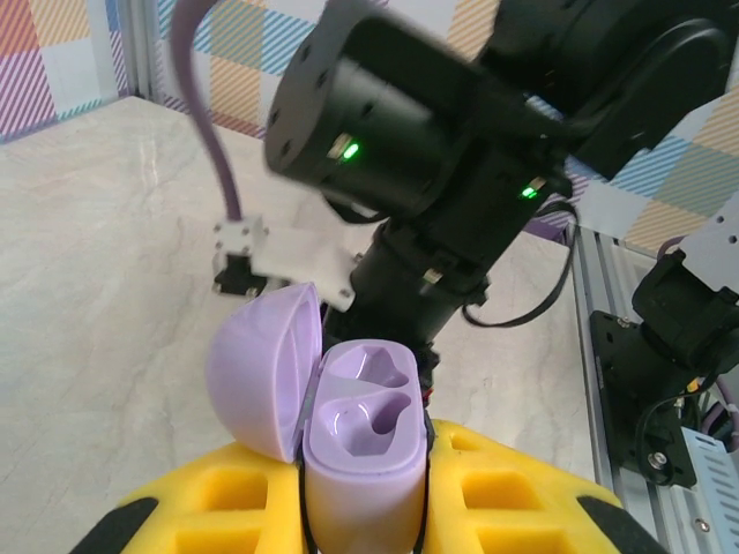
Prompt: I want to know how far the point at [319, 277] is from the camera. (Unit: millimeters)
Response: 229

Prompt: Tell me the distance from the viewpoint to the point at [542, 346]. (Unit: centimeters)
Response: 47

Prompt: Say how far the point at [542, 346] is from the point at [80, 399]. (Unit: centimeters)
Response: 42

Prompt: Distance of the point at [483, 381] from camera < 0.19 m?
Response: No.

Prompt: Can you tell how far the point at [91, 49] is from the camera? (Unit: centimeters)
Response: 66

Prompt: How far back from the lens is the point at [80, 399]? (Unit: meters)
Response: 0.32

